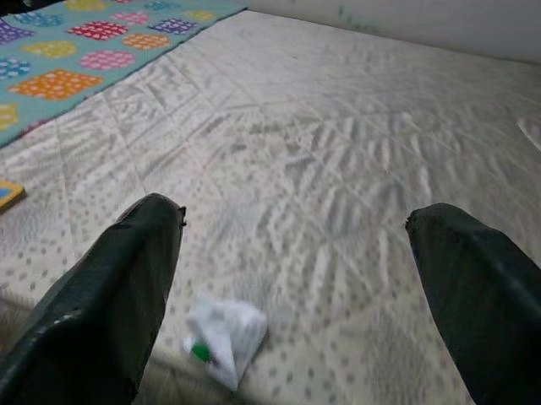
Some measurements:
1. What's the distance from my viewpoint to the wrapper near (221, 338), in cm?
That's 29.5 cm.
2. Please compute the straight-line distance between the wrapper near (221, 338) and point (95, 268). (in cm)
About 25.7 cm apart.
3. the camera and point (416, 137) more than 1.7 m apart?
No
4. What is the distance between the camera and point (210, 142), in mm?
About 604 mm.
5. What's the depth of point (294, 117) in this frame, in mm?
I'd estimate 705 mm.
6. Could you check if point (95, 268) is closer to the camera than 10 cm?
Yes
